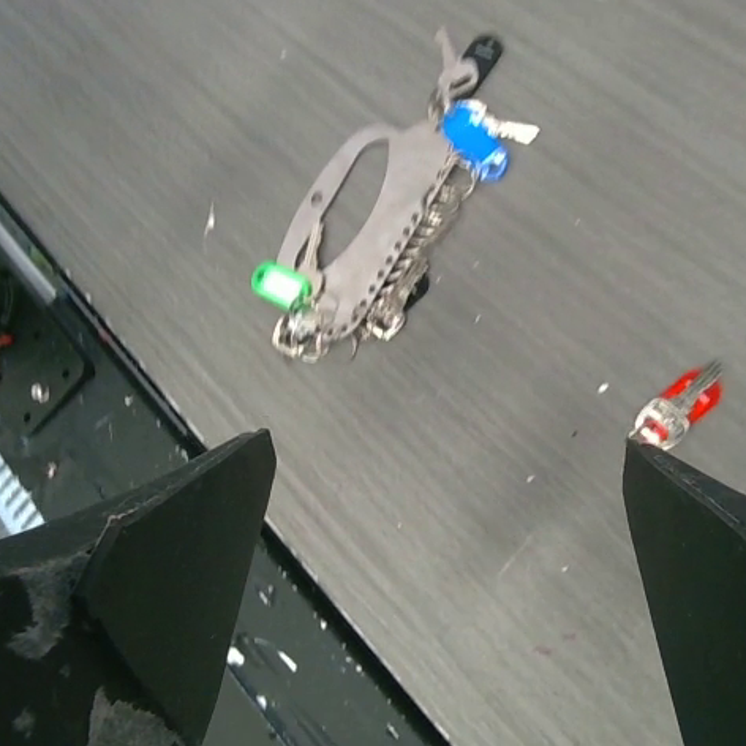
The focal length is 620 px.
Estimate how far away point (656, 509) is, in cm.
12.6
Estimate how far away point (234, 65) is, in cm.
42.9
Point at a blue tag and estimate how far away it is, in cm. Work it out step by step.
Pixel: (476, 146)
Endpoints: (449, 109), (502, 178)
Size in pixels = √((502 - 449)² + (178 - 109)²) = 87 px
True size ≈ 5.0 cm
Depth = focal length · true size / size in pixels = 620 · 5.0 / 87 = 35.6 cm
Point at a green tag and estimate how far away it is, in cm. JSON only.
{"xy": [275, 283], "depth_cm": 38.2}
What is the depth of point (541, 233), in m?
0.355
